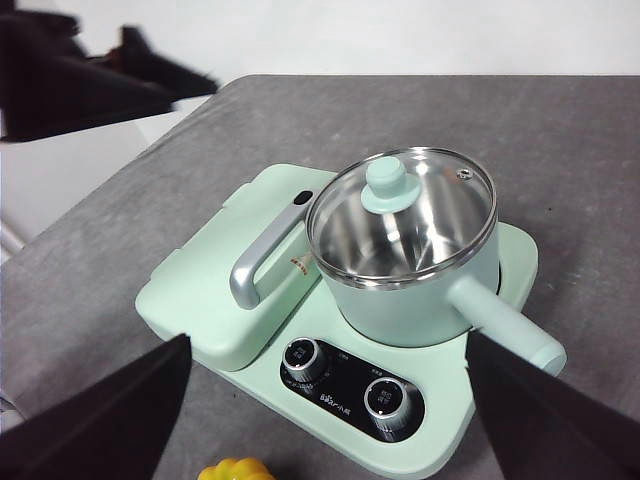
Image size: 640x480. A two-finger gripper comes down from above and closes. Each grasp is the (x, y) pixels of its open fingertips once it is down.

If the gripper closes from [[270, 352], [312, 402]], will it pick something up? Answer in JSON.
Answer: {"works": false, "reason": "slips"}

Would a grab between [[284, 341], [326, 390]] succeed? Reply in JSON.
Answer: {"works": true}

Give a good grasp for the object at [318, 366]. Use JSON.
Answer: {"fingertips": [[278, 344], [340, 378]]}

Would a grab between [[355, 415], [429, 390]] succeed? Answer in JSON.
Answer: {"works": true}

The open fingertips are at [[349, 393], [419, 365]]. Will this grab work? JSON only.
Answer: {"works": false, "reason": "slips"}

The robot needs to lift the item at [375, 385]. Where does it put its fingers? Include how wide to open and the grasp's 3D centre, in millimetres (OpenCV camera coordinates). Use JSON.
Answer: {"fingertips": [[350, 413], [435, 400]], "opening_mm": 65, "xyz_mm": [48, 127, 340]}

